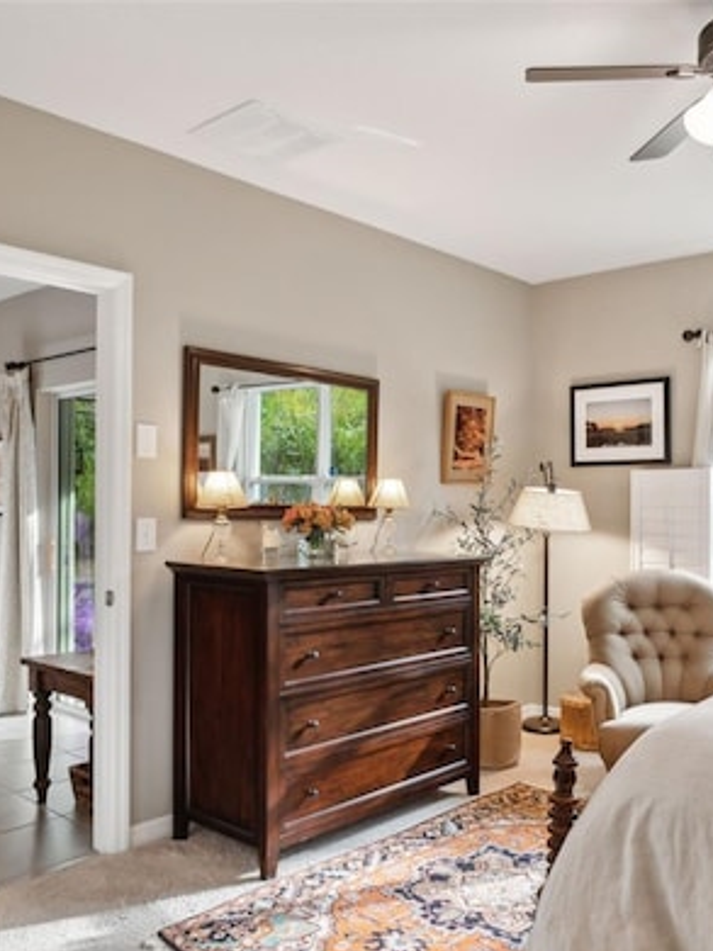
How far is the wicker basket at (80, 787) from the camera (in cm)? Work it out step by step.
Edge pixels: (79, 762), (82, 813)
Real size ≈ 21.5 cm
Size in the image = √((82 - 79)² + (813 - 762)²) = 51 px
Focal length ≈ 860 px
Distance = focal length × real size / size in the image = 860 × 21.5 / 51 = 362.5 cm
